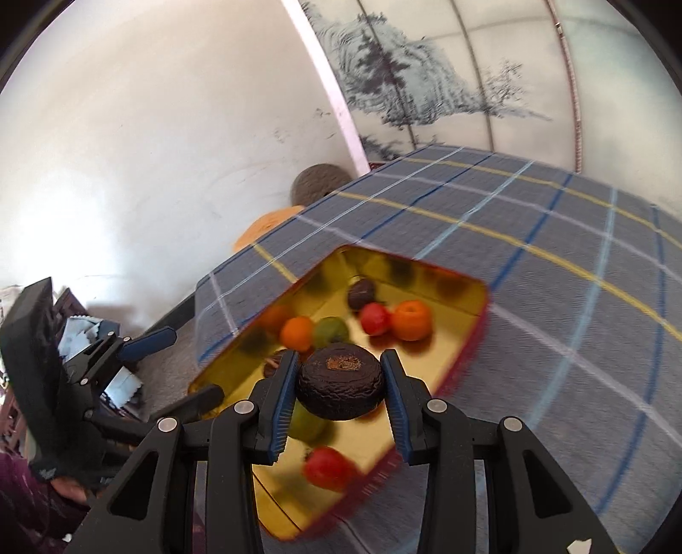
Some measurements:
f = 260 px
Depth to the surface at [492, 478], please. 5.5cm
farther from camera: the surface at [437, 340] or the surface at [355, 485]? The surface at [437, 340]
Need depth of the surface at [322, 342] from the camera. 23.3cm
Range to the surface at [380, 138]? 146.9cm
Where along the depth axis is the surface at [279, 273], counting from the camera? 39.8cm
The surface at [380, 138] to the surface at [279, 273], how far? 147.0cm
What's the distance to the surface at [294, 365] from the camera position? 10.9cm
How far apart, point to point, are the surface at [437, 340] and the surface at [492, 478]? 17.1cm
